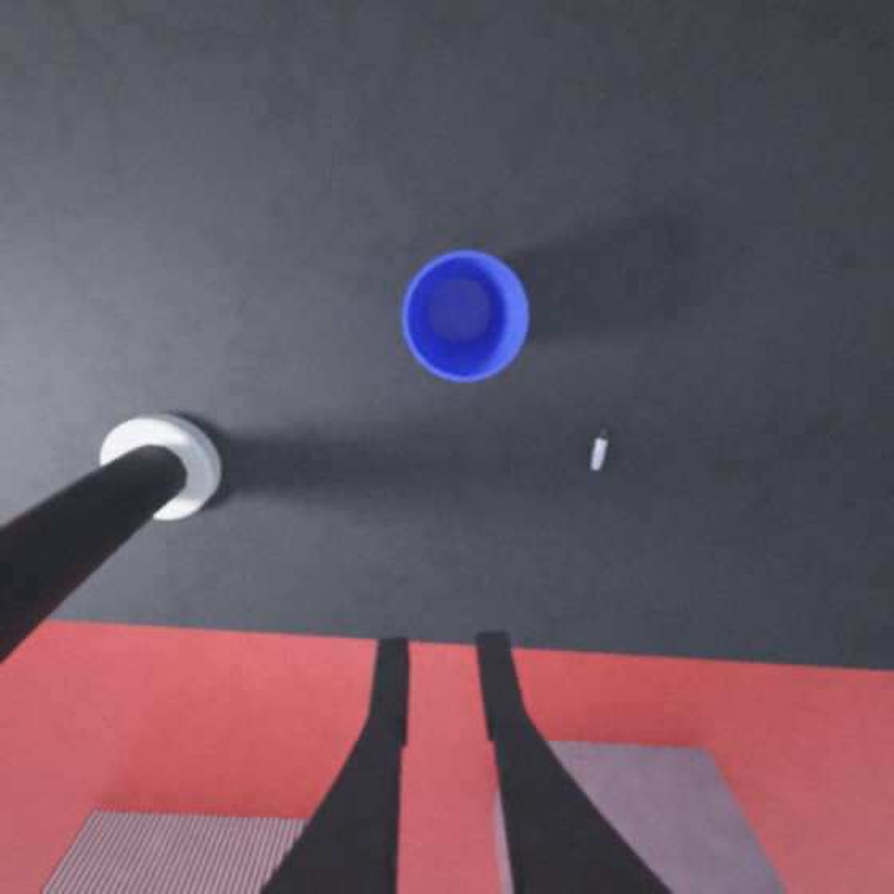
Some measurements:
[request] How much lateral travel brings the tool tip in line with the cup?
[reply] Right: 28 millimeters.
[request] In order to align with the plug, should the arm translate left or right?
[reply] Right.
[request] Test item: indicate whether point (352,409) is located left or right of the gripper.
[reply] Left.
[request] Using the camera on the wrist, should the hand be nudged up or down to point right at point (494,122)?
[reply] Up.
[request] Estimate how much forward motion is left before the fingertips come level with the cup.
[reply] 299 millimeters.
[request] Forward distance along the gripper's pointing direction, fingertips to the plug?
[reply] 292 millimeters.
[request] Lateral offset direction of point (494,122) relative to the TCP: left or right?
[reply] Right.
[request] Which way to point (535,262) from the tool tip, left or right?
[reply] Right.
